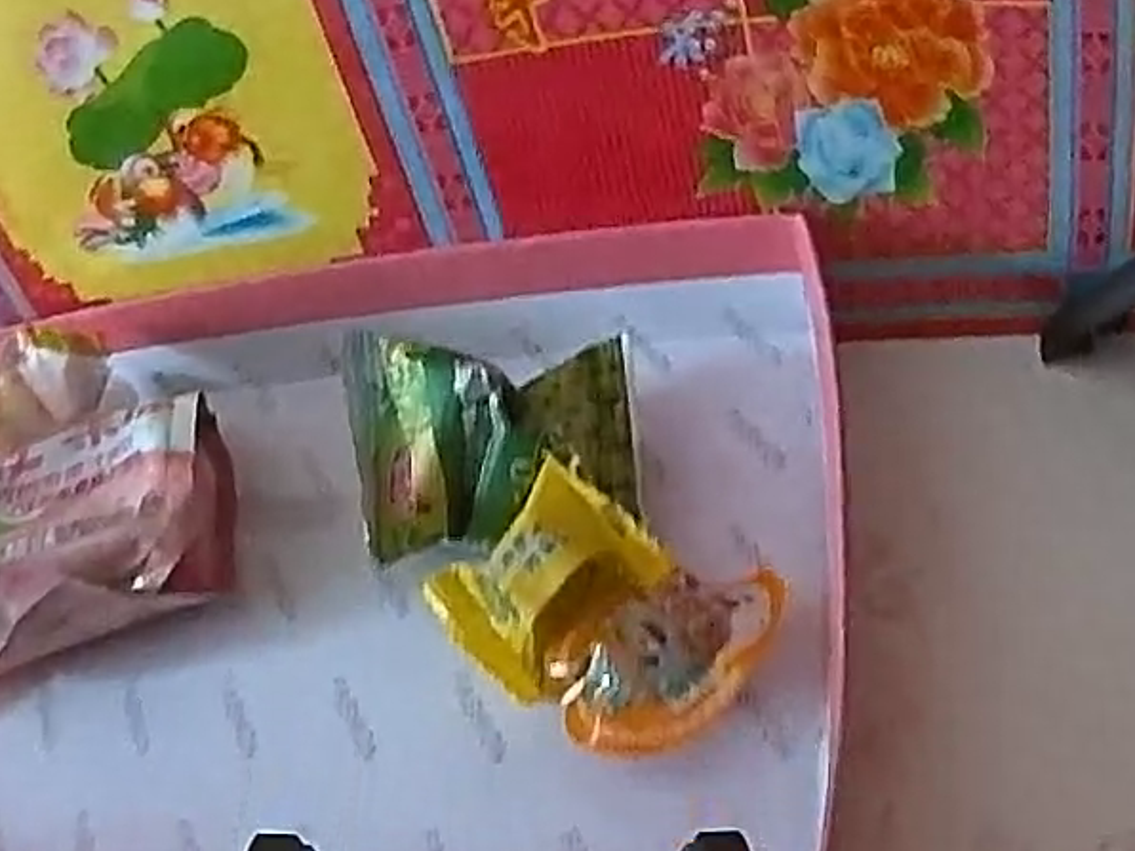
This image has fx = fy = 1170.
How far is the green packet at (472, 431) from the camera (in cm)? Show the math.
Real size: about 5.8 cm
Opposite edges: (354, 449), (629, 408)
Size in pixels = sqrt((629 - 354)^2 + (449 - 408)^2) = 278 px
Depth = focal length * real size / size in pixels = 1170 * 5.8 / 278 = 24.4 cm
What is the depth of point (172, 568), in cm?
24.0
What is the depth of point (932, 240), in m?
0.249
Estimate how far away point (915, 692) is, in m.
0.204
